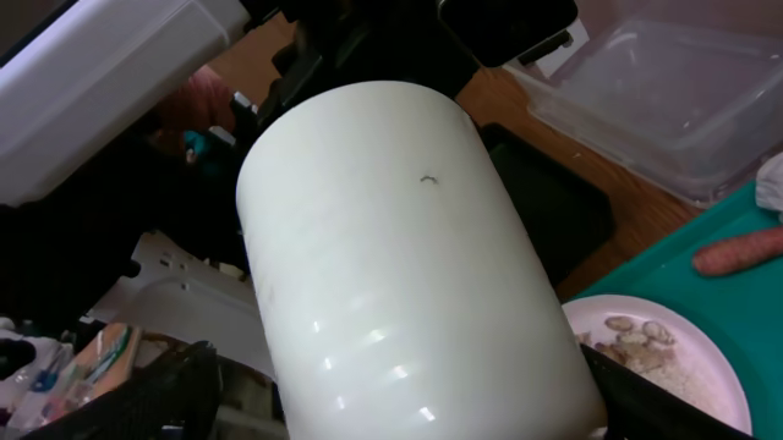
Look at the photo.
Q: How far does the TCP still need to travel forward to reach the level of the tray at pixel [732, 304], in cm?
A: ~19.7 centimetres.
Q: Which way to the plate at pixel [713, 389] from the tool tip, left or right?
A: Right.
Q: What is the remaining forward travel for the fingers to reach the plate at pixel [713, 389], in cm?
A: ~14.7 centimetres.
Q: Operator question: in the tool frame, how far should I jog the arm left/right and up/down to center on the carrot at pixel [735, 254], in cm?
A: Right 28.4 centimetres, then down 9.0 centimetres.
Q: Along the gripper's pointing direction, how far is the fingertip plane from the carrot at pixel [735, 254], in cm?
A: ~21.2 centimetres.
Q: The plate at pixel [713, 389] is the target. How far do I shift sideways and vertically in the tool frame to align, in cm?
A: Right 24.6 centimetres, then down 17.0 centimetres.
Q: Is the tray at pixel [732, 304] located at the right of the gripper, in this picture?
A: Yes.
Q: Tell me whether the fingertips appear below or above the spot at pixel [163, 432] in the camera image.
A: Above.
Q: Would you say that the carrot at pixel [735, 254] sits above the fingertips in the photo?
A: Yes.
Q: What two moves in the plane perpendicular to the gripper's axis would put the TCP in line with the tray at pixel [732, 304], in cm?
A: Right 28.5 centimetres, then down 13.0 centimetres.
